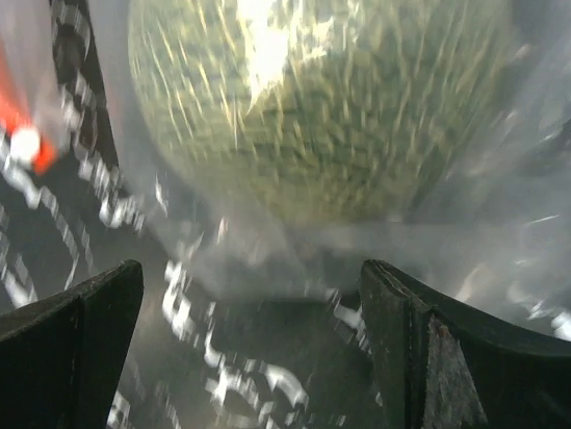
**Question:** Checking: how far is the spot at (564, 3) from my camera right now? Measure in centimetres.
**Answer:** 17.6

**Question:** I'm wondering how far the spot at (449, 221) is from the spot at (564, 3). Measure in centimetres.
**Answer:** 10.2

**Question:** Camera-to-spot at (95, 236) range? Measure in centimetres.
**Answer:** 25.1

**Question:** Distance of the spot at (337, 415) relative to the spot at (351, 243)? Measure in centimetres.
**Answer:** 9.5

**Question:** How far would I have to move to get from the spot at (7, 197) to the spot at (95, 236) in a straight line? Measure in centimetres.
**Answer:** 7.5

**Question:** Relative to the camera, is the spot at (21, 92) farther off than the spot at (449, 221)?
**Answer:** Yes

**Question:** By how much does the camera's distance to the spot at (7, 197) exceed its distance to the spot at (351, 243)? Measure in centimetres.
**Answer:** 6.0

